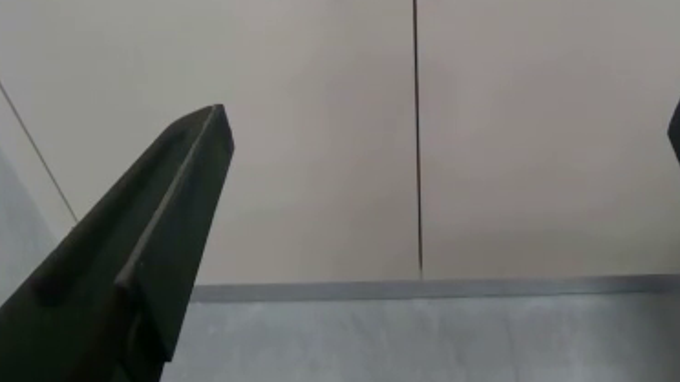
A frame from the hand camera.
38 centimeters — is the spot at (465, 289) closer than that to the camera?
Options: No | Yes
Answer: No
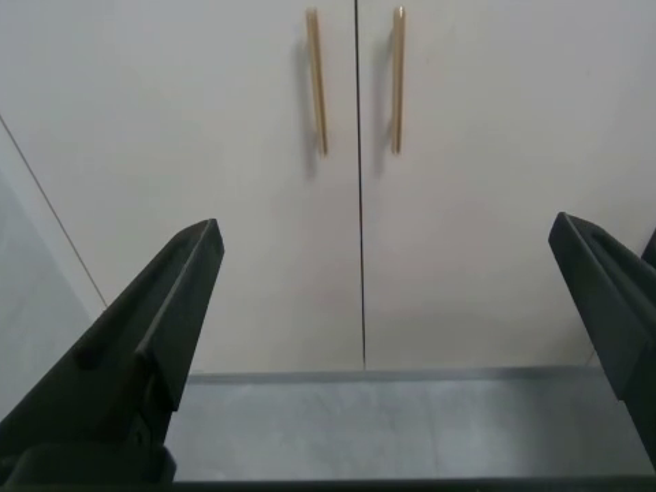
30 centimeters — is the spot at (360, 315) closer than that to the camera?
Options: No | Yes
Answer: No
